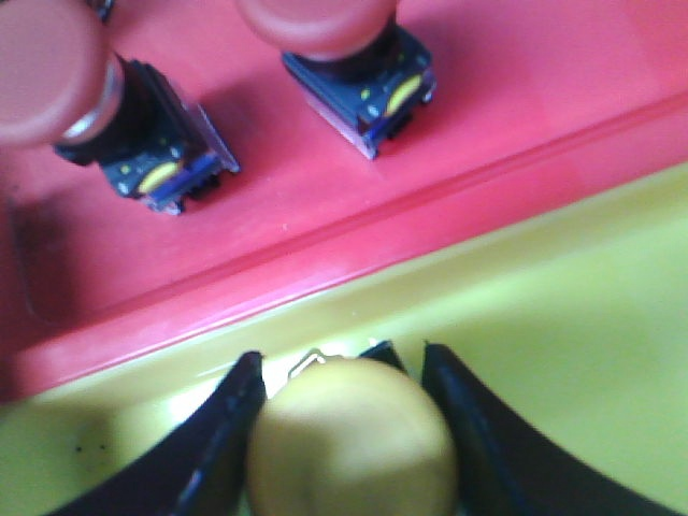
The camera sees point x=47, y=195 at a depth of 20 centimetres.
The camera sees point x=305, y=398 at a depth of 9 centimetres.
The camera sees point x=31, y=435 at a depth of 17 centimetres.
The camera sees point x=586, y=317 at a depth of 16 centimetres.
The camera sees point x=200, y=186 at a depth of 18 centimetres.
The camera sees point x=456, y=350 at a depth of 17 centimetres.
